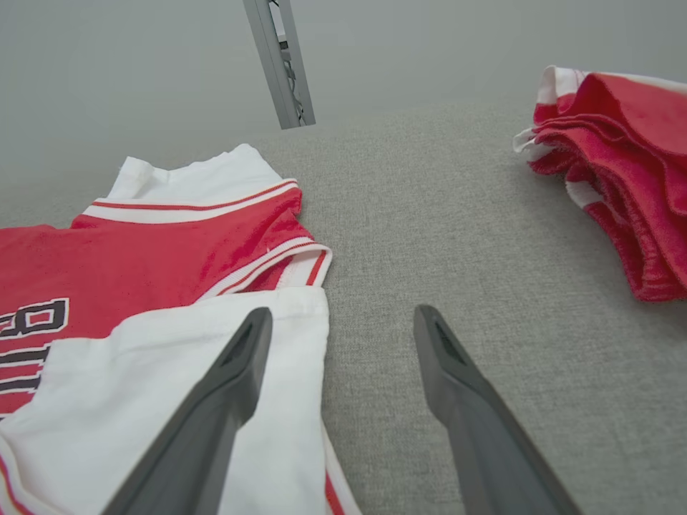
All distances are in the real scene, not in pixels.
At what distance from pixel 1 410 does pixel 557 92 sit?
1.058ft

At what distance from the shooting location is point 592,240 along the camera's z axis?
179 mm

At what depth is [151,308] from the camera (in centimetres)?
18.2

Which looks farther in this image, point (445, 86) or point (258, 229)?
point (445, 86)

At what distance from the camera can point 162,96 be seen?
2.059ft

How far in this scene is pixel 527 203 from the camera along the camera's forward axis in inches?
8.12

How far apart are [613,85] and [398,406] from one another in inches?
6.75

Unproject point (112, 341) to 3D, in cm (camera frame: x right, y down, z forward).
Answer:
(-11.1, 4.0, 16.3)

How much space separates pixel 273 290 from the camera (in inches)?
6.86

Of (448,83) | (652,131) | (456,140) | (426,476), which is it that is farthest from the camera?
(448,83)

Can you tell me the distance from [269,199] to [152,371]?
126 millimetres

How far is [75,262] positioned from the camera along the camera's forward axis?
0.717 feet

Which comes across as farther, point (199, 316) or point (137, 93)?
point (137, 93)

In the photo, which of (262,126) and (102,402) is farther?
(262,126)

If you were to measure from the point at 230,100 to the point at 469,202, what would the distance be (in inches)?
22.04

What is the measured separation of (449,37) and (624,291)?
0.553 meters

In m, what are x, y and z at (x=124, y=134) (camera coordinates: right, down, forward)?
(-0.411, -0.230, 0.664)

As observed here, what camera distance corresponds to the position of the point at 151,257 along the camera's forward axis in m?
0.211

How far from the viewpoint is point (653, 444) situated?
109 mm

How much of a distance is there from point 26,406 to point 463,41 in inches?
26.55

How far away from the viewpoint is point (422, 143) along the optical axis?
28.6 cm

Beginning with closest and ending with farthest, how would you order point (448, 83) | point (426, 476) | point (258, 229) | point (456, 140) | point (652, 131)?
point (426, 476), point (652, 131), point (258, 229), point (456, 140), point (448, 83)

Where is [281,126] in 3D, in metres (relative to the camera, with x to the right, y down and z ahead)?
(-0.116, -0.243, 0.671)
